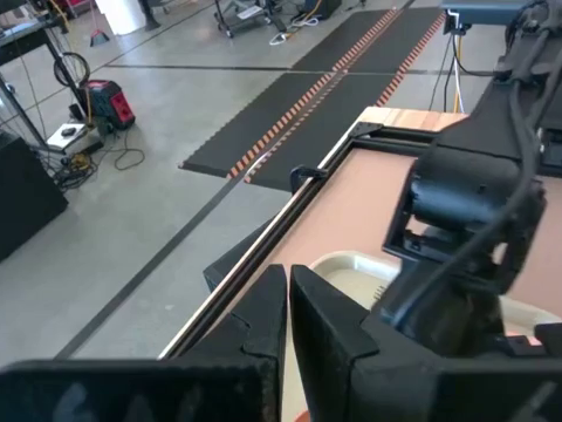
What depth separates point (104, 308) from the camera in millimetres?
2058

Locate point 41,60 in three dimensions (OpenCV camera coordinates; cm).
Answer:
(-309.1, -194.4, 464.7)

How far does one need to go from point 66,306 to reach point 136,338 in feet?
1.951

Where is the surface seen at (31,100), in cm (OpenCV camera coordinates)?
(-291.4, -129.2, 418.4)

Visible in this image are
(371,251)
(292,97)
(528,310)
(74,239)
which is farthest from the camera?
(292,97)

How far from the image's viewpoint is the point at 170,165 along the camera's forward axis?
3095 millimetres

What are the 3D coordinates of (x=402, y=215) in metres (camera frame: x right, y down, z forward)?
(0.088, 0.003, 0.285)

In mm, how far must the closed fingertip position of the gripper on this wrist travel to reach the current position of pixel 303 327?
26

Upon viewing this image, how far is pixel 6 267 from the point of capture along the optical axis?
2.509 m

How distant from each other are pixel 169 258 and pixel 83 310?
55.8 centimetres

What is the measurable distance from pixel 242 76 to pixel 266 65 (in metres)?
0.310

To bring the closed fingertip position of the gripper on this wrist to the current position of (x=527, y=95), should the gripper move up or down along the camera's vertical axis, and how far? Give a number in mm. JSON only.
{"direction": "up", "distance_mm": 108}

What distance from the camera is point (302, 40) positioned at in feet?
14.971

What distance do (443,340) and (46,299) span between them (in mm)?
2523

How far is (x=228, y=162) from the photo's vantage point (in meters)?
2.937

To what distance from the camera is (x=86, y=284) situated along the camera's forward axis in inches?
87.86

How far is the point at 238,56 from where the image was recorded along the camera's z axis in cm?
465.3

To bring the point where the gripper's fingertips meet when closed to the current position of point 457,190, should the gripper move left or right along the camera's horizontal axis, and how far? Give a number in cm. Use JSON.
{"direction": "right", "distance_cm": 11.3}

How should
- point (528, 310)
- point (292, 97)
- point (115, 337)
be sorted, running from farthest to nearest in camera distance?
point (292, 97), point (115, 337), point (528, 310)

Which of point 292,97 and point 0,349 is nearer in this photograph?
point 0,349

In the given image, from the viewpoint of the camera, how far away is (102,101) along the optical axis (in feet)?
12.110

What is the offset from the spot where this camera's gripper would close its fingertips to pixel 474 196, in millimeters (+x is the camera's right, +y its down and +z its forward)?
(121, -30, 141)

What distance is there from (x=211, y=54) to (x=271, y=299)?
210.18 inches

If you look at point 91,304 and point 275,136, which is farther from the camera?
point 275,136

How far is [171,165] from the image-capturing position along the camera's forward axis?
3.090 meters

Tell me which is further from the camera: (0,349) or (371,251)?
(0,349)

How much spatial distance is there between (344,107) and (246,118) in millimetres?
870
